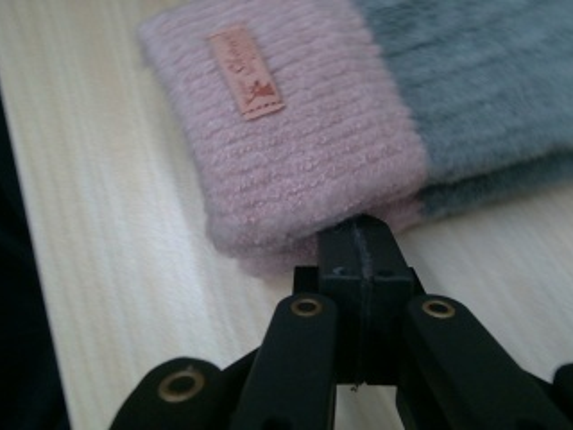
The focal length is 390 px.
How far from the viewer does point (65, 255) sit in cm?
13.5

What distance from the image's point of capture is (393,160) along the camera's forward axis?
100 millimetres

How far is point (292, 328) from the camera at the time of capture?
0.208 feet

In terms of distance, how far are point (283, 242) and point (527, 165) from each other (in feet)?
0.25

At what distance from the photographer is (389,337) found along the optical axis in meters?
0.07

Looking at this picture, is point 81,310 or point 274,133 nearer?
point 274,133

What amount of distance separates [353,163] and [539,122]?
5.3 cm

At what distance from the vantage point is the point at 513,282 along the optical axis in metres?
0.10

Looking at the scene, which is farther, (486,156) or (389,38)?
(389,38)

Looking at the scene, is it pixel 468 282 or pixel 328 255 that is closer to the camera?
pixel 328 255

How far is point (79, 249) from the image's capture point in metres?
0.14

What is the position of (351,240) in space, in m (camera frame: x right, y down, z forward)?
(0.014, 0.006, 0.084)

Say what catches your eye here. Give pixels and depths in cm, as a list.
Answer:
- small label (246, 72): 11.0 cm

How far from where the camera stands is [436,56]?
0.387 ft

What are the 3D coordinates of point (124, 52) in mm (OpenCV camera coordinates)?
(-64, -65, 159)

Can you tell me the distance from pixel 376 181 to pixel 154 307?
0.08m

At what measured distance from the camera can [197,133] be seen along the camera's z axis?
0.11m

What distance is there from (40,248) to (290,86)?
10.2cm
